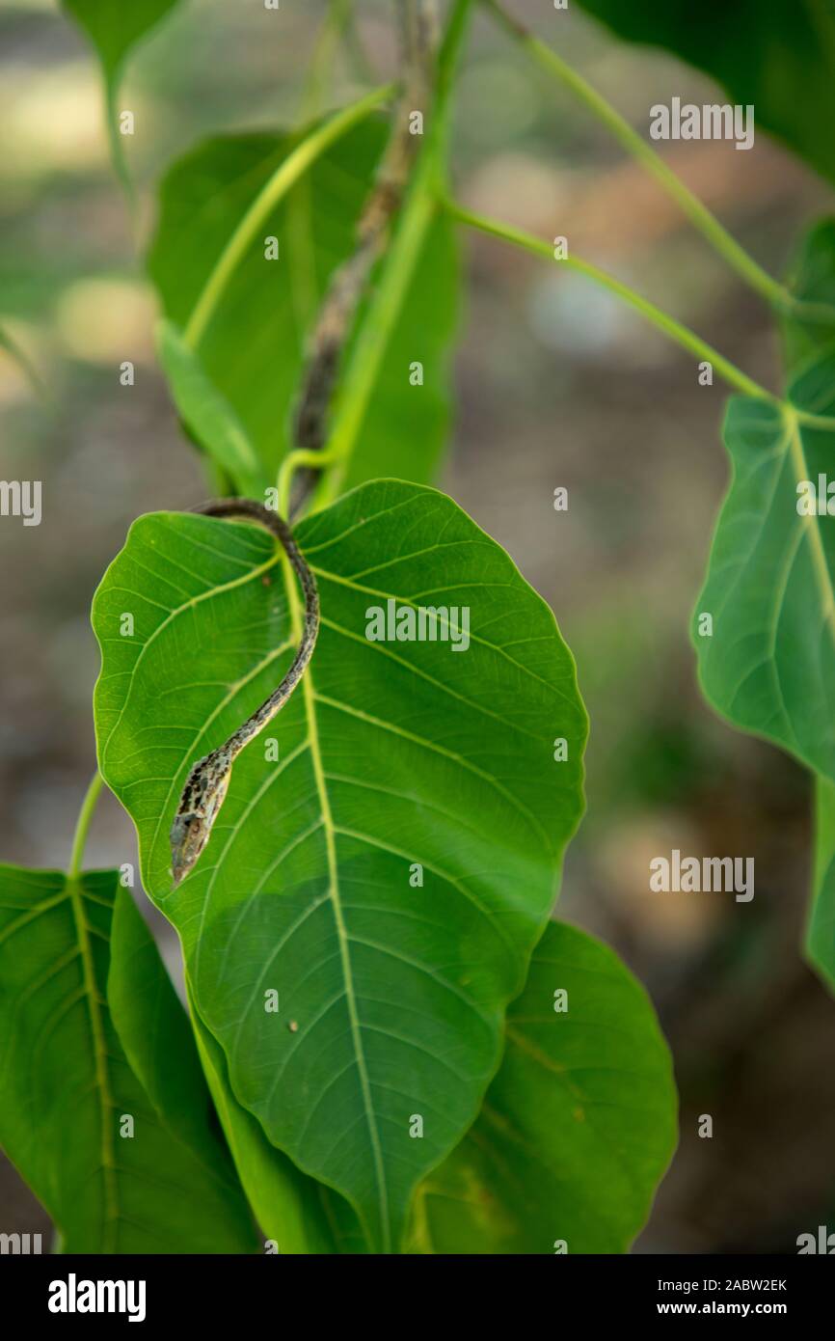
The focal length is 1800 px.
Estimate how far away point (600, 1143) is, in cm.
30.4
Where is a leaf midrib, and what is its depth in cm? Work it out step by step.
Location: (336, 904)
Endpoints: (287, 566), (389, 1247)
Apparent span = √((389 - 287)² + (1247 - 566)²) = 689 px
Actual span ≈ 10.8 cm
Distance = focal length · actual span / apparent span = 1800 · 10.8 / 689 = 28.2 cm
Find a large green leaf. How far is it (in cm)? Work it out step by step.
Location: (350, 814)
Endpoints: (308, 519), (398, 1238)
Apparent span = √((398 - 308)² + (1238 - 519)²) = 725 px
Actual span ≈ 11.0 cm
Distance = focal length · actual span / apparent span = 1800 · 11.0 / 725 = 27.3 cm
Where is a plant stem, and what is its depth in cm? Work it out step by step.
Location: (625, 295)
Endpoints: (445, 202), (780, 402)
Apparent span = √((780 - 445)² + (402 - 202)²) = 390 px
Actual span ≈ 6.9 cm
Distance = focal length · actual span / apparent span = 1800 · 6.9 / 390 = 31.8 cm
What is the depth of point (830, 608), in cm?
32.3
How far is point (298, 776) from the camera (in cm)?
28.2
